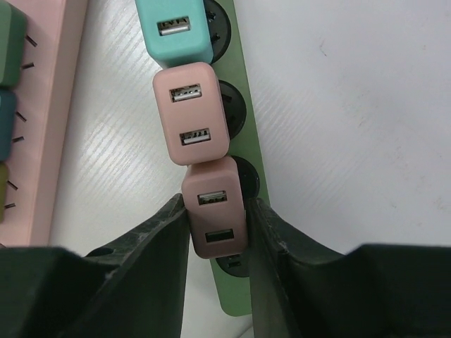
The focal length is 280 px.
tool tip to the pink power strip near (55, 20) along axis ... 7.1cm
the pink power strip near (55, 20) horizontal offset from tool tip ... 8.8cm left
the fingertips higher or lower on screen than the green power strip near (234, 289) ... higher
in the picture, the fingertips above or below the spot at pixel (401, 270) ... above
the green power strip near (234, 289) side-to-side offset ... 1.0cm right
